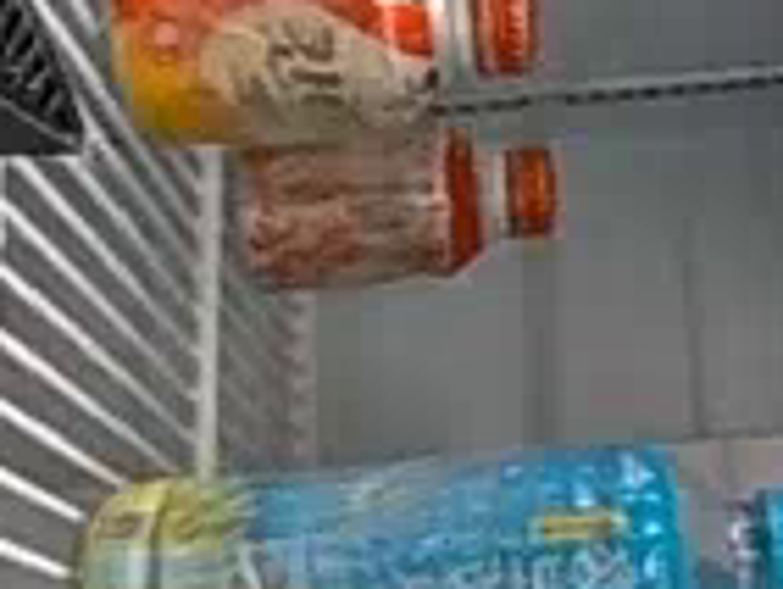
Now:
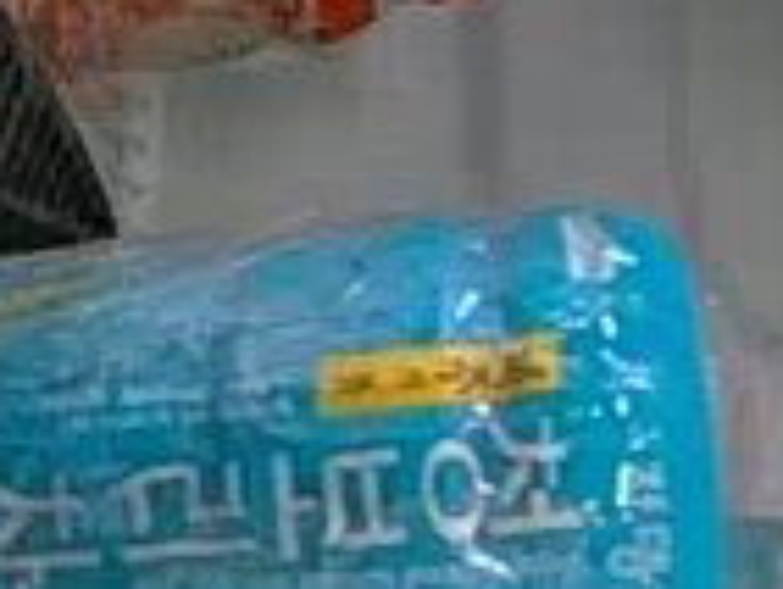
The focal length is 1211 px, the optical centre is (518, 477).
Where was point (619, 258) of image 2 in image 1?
[646, 476]
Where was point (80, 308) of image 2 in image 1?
[428, 496]
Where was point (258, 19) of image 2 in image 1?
[415, 259]
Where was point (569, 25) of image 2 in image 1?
[602, 204]
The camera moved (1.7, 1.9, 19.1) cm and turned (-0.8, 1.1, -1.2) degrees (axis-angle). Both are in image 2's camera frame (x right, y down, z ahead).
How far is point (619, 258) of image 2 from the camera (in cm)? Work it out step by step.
In image 1: (646, 476)
Lens distortion: small
Without the rotation = (646, 476) rotated by (0.8, -1.1, 1.2) degrees = (623, 462)
Shift in y = 462 - 258 = 204 px
Pixels from centre = 462 - 477 = -15 px
Depth = (focal length · move down - pixels from centre · move ahead) / shift = (1211 · 1.9 - (-15) · 19.1) / 204 = (2300.9 - (-286.5)) / 204 = 2587.4 / 204 = 12.7 cm
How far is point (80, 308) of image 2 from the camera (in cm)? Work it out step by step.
In image 1: (428, 496)
Lens distortion: small
Without the rotation = (428, 496) rotated by (0.8, -1.1, 1.2) degrees = (404, 477)
Shift in x = 404 - 80 = 324 px
Pixels from centre = 404 - 518 = -114 px
Depth = (focal length · move right - pixels from centre · move ahead) / shift = (1211 · 1.7 - (-114) · 19.1) / 324 = (2058.7 - (-2177.4)) / 324 = 4236.1 / 324 = 13.1 cm
